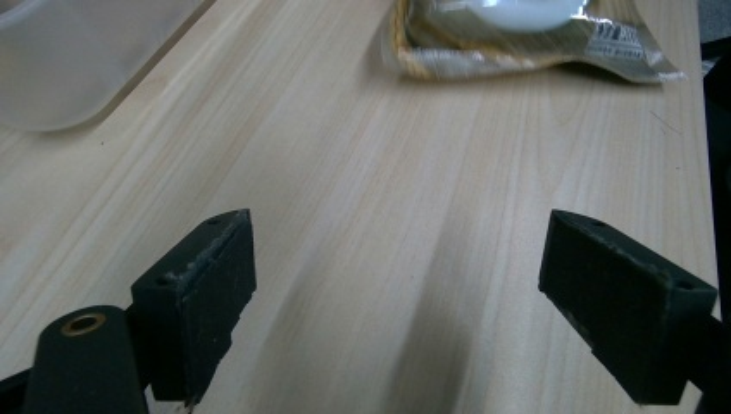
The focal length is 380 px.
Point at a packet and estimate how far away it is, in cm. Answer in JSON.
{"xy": [452, 38], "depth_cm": 17.0}
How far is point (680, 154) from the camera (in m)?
0.17
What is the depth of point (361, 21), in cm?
18.7
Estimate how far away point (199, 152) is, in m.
0.14
